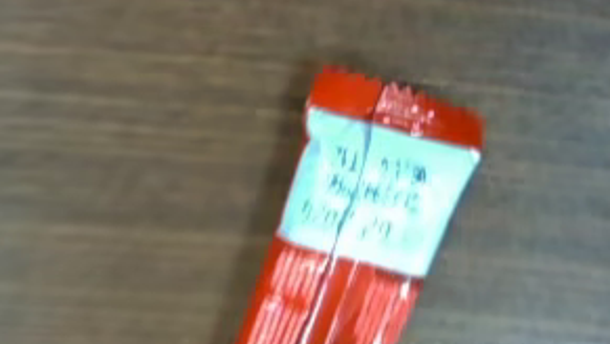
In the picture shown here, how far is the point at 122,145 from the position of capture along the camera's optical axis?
12.5cm

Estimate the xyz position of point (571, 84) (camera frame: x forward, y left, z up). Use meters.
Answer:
(0.139, -0.049, 0.016)

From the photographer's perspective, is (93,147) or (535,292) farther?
(535,292)

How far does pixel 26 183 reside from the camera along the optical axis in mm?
124

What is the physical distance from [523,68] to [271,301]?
6.4 centimetres

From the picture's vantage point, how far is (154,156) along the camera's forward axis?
0.417 ft

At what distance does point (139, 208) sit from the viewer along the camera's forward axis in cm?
12.9

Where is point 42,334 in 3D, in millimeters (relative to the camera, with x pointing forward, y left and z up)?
(132, 54, -33)

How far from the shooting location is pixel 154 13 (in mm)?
121

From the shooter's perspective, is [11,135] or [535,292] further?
[535,292]

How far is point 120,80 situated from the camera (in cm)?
12.2

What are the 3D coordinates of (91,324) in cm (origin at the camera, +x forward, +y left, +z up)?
(13.3, 4.4, -3.1)

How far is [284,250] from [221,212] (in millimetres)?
15

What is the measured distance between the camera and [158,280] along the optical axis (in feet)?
0.437

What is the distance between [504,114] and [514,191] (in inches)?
0.62

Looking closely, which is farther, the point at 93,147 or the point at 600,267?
the point at 600,267

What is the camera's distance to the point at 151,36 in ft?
0.399

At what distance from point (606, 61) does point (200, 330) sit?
0.093 m

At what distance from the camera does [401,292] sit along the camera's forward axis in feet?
0.432

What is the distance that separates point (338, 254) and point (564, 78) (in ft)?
0.179

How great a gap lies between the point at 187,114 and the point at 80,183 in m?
0.025
